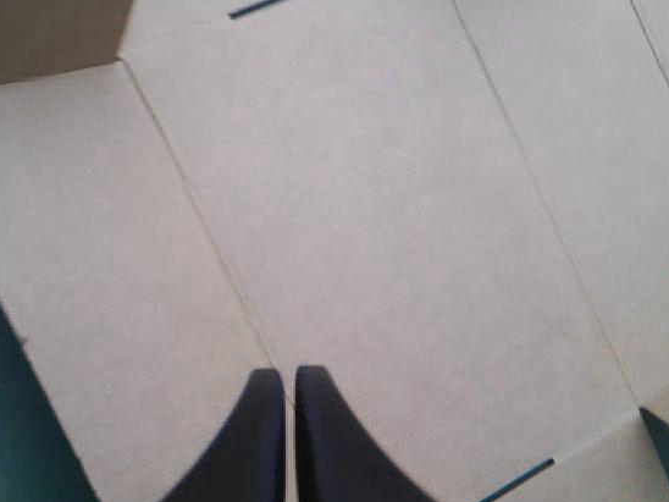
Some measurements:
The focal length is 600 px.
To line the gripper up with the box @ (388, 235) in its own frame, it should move 5.3 centimeters to the right and 2.8 centimeters down.
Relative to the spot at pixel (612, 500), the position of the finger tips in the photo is higher.
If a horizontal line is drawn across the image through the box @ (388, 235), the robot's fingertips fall below it.
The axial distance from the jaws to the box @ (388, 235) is 18.9 centimeters.
